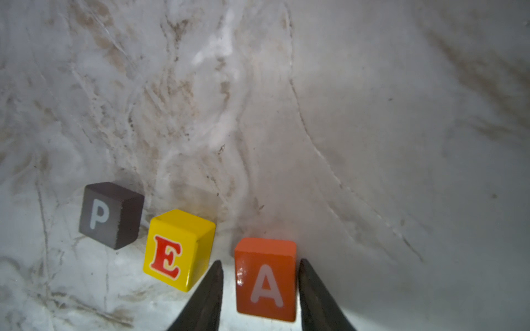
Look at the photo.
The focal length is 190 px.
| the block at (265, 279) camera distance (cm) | 8.6 |
